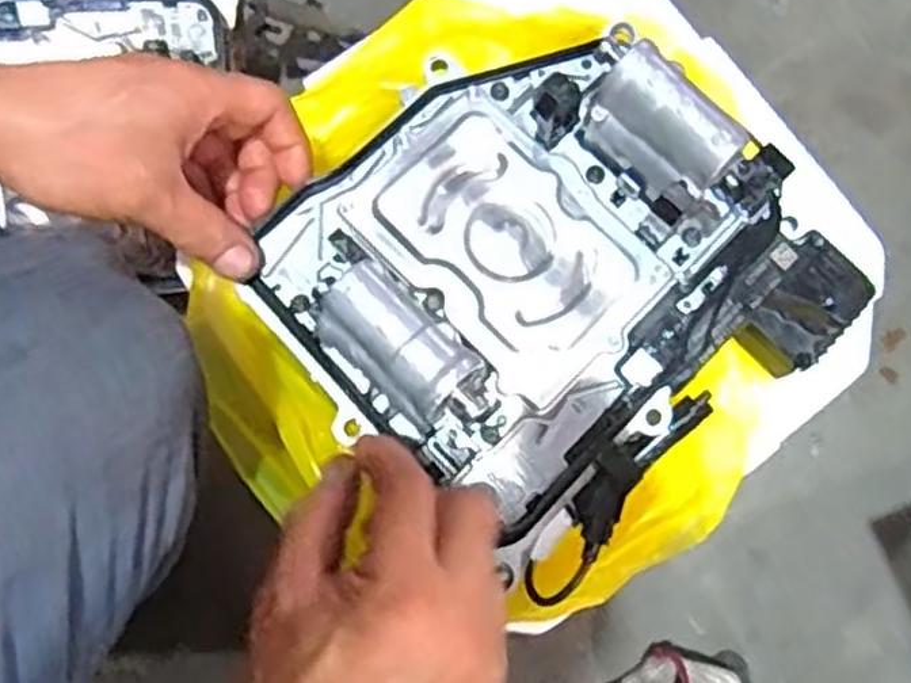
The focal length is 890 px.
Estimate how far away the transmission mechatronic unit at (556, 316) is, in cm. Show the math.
Edges: (341, 442), (710, 97)
Physical size ≈ 23.1 cm
Size in the image = √((710 − 341)² + (442 − 97)²) = 505 px
Distance from the camera = focal length × physical size ÷ size in the image = 890 × 23.1 ÷ 505 = 40.7 cm
